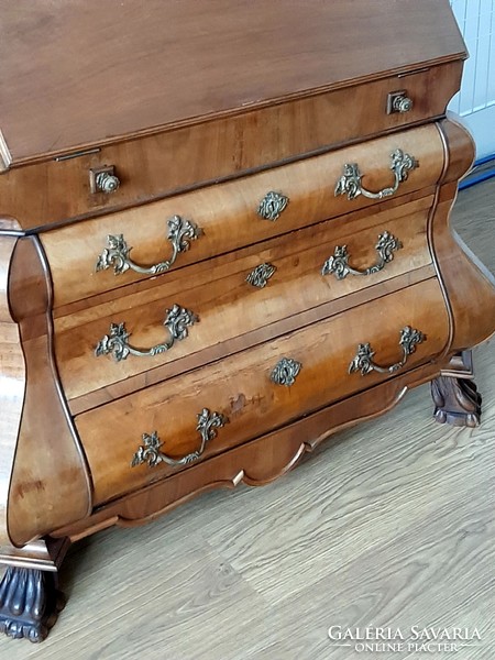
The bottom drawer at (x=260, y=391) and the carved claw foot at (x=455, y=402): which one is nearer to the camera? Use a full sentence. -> Of the carved claw foot at (x=455, y=402) and the bottom drawer at (x=260, y=391), the one nearer the lens is the bottom drawer.
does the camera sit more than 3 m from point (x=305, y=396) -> Nope
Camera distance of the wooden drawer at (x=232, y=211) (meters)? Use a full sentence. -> Looking through the camera, the wooden drawer at (x=232, y=211) is about 2.24 m away.
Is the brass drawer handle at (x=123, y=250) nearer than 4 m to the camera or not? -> Yep
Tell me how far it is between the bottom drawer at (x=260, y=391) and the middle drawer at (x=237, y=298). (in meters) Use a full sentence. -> The direct distance between the bottom drawer at (x=260, y=391) and the middle drawer at (x=237, y=298) works out to 0.17 m.
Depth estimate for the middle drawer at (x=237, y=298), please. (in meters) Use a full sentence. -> The middle drawer at (x=237, y=298) sits 2.35 m from the camera.
